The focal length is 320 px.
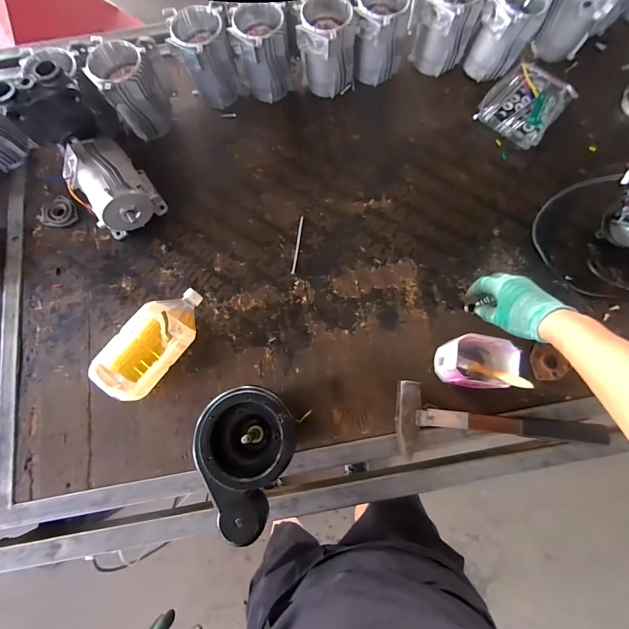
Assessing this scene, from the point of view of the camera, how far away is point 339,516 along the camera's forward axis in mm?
1196

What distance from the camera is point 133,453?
54.6 cm

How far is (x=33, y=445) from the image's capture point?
0.545 m

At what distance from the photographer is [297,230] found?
63.2 cm

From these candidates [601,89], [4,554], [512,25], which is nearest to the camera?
[4,554]

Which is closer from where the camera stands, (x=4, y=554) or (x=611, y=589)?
(x=4, y=554)

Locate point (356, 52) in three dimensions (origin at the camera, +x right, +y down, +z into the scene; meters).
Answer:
(0.088, -0.547, 0.658)

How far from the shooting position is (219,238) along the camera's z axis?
2.095 ft

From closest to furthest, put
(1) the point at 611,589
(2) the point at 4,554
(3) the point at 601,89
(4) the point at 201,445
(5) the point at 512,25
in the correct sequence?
(4) the point at 201,445 → (2) the point at 4,554 → (5) the point at 512,25 → (3) the point at 601,89 → (1) the point at 611,589

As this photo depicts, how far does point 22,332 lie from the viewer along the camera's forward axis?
59.4 centimetres

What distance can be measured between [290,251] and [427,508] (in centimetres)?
116.7

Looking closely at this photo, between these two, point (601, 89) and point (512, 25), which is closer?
point (512, 25)

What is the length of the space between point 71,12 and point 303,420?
7.113 ft

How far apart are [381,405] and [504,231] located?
422 millimetres

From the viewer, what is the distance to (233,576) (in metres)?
1.147

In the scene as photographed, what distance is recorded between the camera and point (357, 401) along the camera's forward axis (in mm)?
558

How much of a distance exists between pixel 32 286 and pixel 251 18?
0.666 metres

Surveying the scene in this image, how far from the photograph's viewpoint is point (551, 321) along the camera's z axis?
42.0cm

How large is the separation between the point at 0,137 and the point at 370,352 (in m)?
0.820

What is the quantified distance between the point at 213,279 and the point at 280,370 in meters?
0.221

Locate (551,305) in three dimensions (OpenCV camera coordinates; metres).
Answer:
(0.329, -0.012, 0.438)

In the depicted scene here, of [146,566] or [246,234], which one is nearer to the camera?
[246,234]

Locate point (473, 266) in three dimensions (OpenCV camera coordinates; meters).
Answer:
(0.311, -0.094, 0.617)
